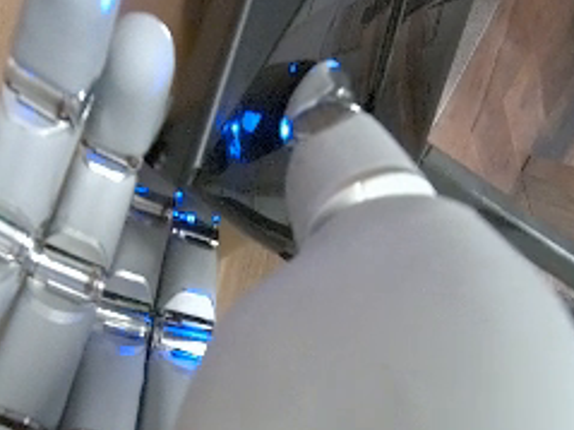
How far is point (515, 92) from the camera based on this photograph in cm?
48.1

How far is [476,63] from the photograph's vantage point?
1.608 feet

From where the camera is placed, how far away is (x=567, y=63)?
463 millimetres

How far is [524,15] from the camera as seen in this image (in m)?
0.47
